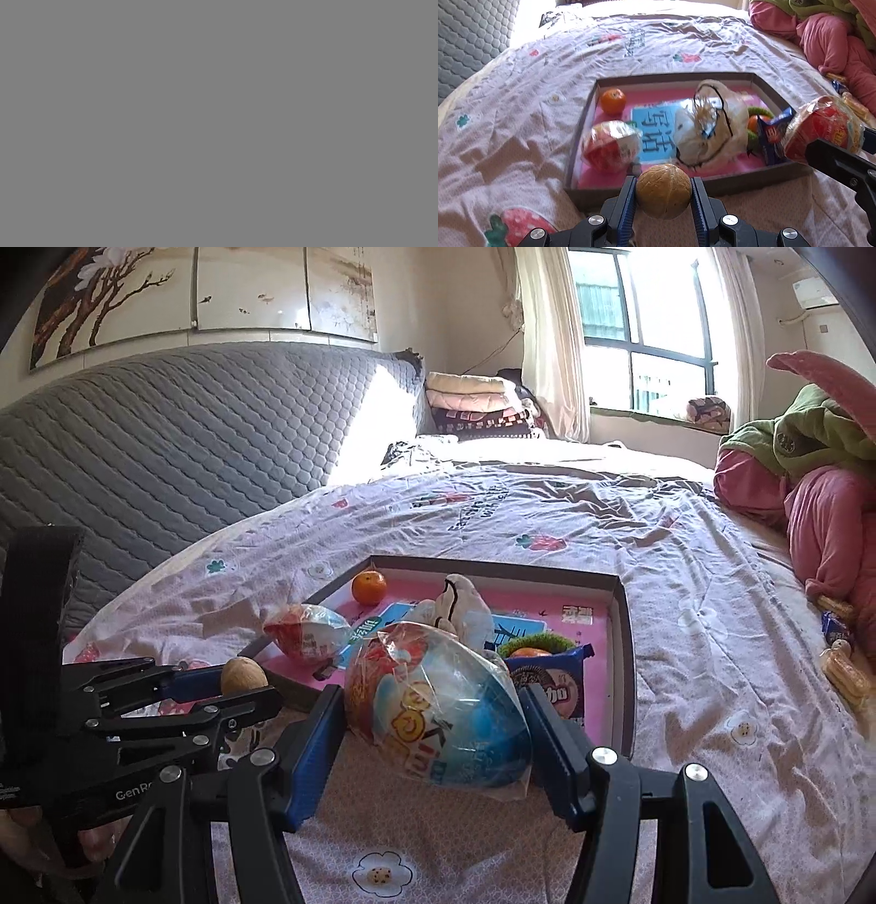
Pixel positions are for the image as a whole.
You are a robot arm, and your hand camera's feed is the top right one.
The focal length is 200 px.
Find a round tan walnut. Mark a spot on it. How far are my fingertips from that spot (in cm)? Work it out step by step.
Where the fingertips would meet: pixel (665, 182), depth ≈ 13.1 cm
Round tan walnut: pixel (663, 191), depth ≈ 10.0 cm
Forward = object depth - fingertip depth = 10.0 - 13.1 = -3.1 cm
Right of the fingertips ≈ -0.1 cm
Down from the fingertips ≈ -0.3 cm
Straight-line distance = sqrt(forward^2 + right^2 + down^2) = sqrt((-3.1)^2 + (-0.1)^2 + (-0.3)^2) = 3.1 cm
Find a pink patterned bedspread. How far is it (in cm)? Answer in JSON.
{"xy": [523, 102], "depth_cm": 29.8}
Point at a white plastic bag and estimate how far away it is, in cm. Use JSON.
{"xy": [707, 125], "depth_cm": 22.4}
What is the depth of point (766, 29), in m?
0.800
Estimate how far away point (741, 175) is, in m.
0.174
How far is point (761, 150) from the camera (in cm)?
22.1
